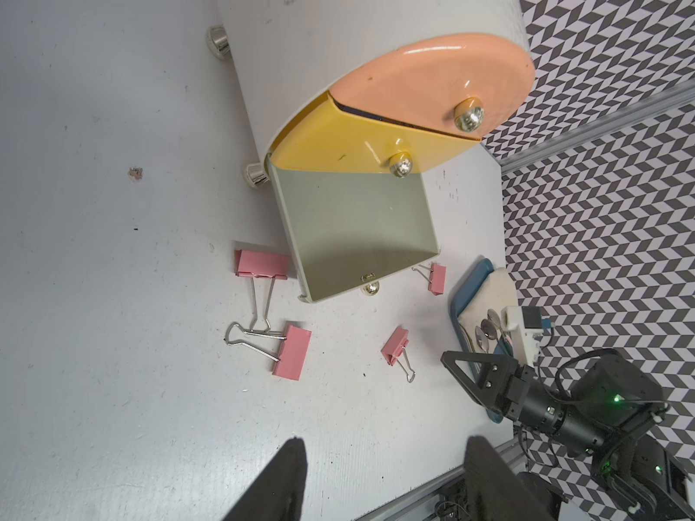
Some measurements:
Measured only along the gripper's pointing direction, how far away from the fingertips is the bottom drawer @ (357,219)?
Around 29.7 centimetres

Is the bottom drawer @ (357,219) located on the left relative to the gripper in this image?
Yes

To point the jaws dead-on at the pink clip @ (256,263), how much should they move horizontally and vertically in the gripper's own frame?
Left 11.8 centimetres, down 3.6 centimetres

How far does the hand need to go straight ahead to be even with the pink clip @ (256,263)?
Around 21.5 centimetres

